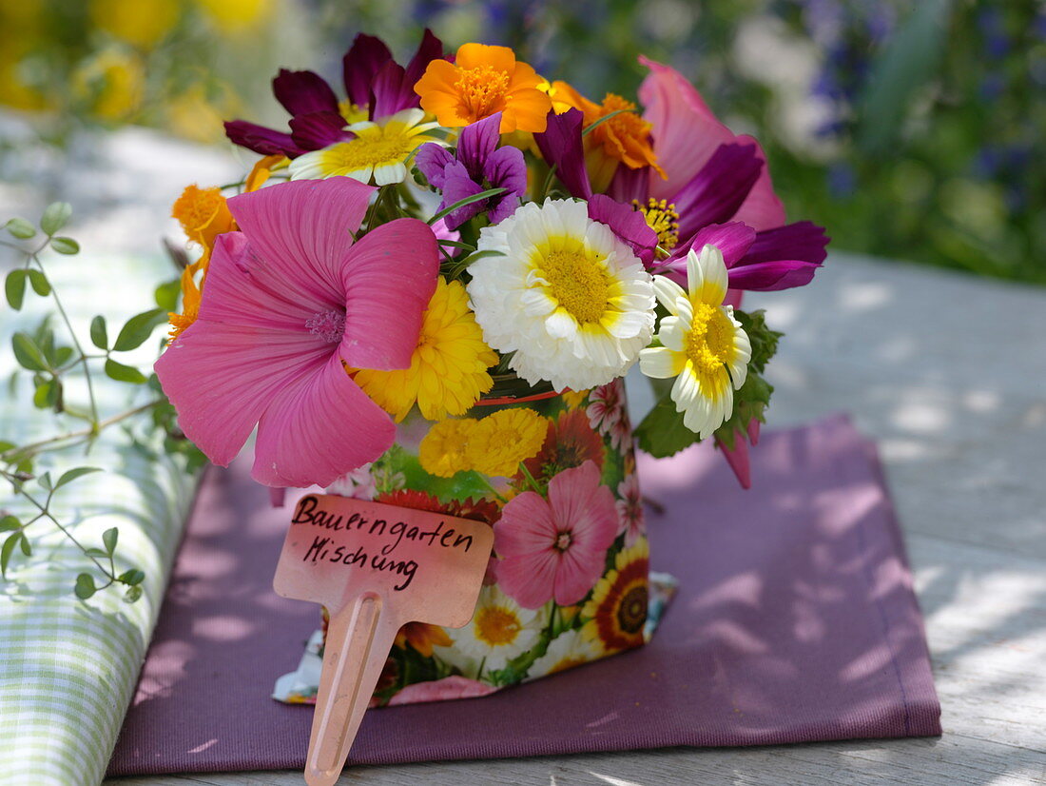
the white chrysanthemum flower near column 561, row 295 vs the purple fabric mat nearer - The white chrysanthemum flower
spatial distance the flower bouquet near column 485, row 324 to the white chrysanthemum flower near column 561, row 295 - 21 mm
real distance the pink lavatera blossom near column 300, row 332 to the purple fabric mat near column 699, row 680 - 165 mm
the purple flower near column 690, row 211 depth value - 473 mm
